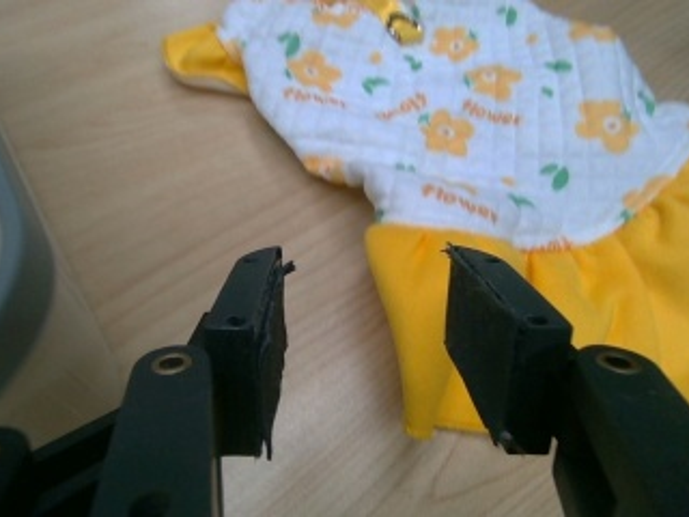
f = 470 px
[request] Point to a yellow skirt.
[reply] (616, 291)
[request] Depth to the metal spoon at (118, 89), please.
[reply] There isn't a metal spoon in this view.
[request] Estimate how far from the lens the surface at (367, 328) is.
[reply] Somewhere near 18.4cm.
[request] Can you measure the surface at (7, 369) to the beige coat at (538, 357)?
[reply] There isn't a beige coat in this view.
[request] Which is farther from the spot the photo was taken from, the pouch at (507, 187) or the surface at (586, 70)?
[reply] I can't see the pouch here.
